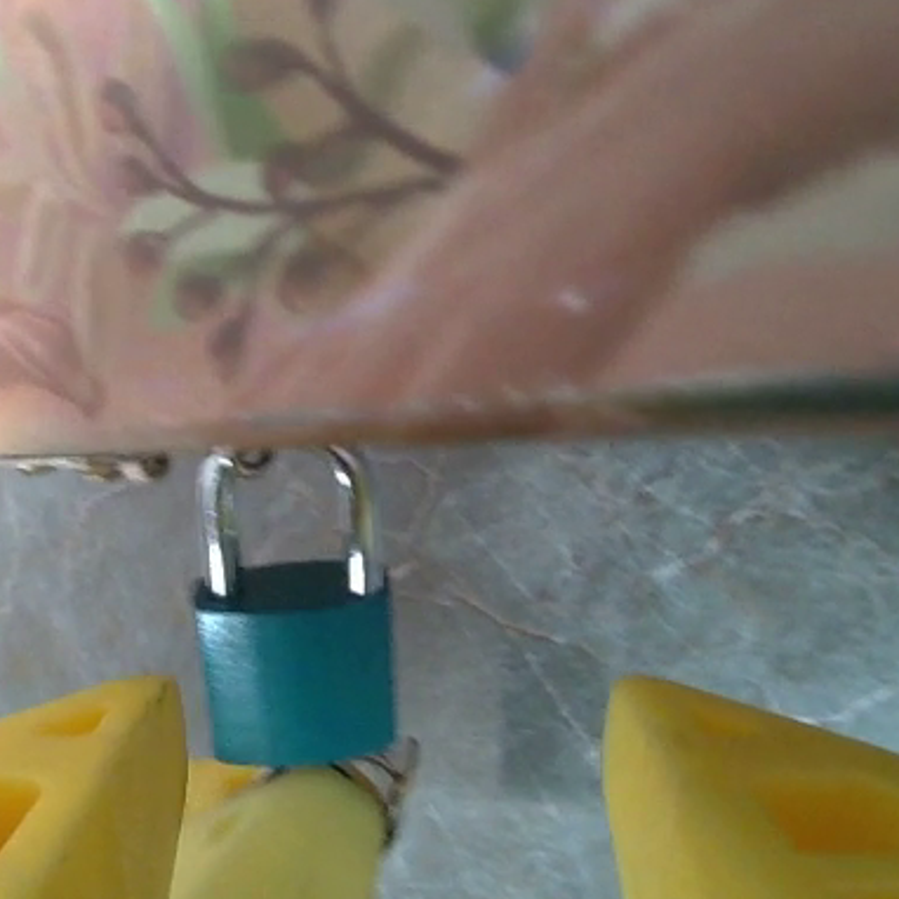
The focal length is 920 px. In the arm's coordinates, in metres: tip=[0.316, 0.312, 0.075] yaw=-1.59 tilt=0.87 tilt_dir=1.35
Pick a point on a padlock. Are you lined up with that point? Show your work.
Padlock: at (297, 636)
Spot straight below the gripper: (703, 542)
Gap right in the image ≈ -0.023 m
Gap up in the image ≈ -0.003 m
Image right, in the arm's axes = (cos(yaw), sin(yaw)) = (cos(-1.59), sin(-1.59)) = (-0.019, -1.000)
Image up, in the arm's axes = (-sin(yaw), cos(yaw)) = (1.000, -0.019)
Move = gap right × image right + gap up × image up = -0.023 × (-0.019, -1.000) + (-0.003) × (1.000, -0.019) = (-0.003, 0.023) m
Target = tip + move = (0.316, 0.312) + (-0.003, 0.023) = (0.313, 0.335) m
Distance to move = √((-0.003)² + 0.023²) = 0.023 m
Lined up (within 0.02 m)? 0.023 ≥ 0.02, so no
